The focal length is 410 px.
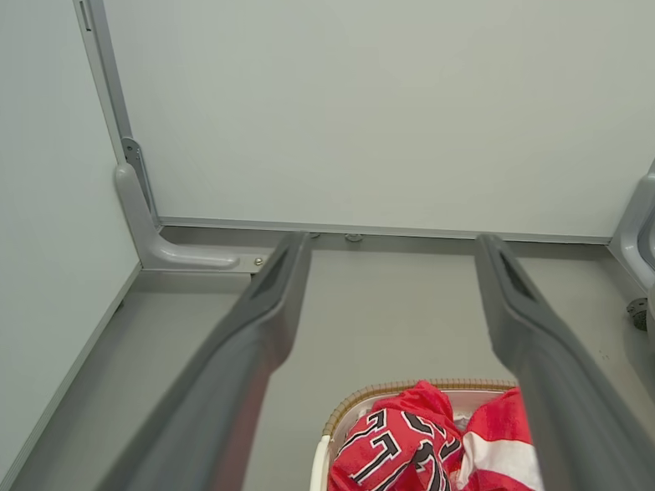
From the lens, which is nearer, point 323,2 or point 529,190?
point 323,2

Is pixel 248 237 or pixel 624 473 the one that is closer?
pixel 624 473

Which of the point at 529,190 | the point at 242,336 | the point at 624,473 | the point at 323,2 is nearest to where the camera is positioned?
the point at 624,473

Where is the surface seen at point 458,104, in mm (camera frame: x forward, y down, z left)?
(649, -239, -221)

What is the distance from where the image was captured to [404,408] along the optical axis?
41.2cm

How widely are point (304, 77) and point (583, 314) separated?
2.199 feet

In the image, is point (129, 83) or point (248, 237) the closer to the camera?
point (129, 83)

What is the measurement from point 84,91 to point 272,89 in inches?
10.01

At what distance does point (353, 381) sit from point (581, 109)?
1.955 feet

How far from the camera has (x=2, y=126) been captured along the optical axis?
1.339ft

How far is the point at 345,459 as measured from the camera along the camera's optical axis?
0.38 meters

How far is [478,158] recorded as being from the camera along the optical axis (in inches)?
27.85

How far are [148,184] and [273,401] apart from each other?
444mm

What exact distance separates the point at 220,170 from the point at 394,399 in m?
0.50

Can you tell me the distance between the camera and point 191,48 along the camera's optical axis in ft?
2.04

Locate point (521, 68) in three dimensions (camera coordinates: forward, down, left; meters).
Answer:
(0.608, -0.289, -0.314)

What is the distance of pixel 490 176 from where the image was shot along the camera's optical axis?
2.386ft

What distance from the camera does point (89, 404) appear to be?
0.61 meters

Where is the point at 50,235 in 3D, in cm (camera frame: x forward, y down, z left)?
(49.2, -1.2, 31.0)

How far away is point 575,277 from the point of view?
0.81 meters

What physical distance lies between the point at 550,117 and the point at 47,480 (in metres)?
0.89

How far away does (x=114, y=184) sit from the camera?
0.61 m

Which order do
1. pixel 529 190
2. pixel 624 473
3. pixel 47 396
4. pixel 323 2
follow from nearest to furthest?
pixel 624 473 < pixel 47 396 < pixel 323 2 < pixel 529 190
